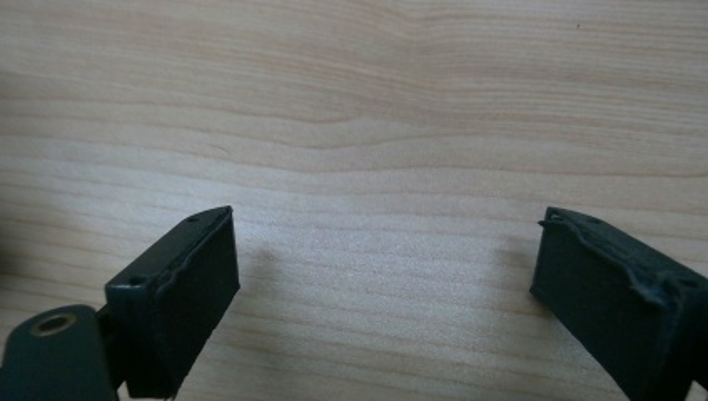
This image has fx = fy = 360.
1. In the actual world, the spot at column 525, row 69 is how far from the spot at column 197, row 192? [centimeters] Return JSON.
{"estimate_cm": 11.9}
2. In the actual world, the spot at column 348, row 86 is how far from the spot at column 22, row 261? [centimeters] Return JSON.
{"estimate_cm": 11.8}
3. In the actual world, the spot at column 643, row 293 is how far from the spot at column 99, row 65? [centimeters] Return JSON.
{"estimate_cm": 17.7}
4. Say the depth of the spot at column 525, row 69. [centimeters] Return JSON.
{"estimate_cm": 12.7}
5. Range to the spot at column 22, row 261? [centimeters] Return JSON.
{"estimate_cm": 11.1}
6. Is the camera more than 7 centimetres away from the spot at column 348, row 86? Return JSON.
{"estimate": true}
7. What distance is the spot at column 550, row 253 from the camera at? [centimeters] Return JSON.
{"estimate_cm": 8.0}
